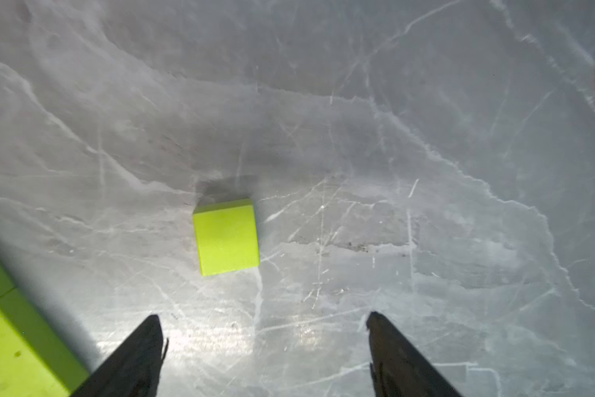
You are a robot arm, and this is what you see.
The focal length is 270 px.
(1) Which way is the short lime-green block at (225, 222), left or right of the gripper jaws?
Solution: left
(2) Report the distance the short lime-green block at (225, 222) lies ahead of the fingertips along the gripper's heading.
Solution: 4.5 cm
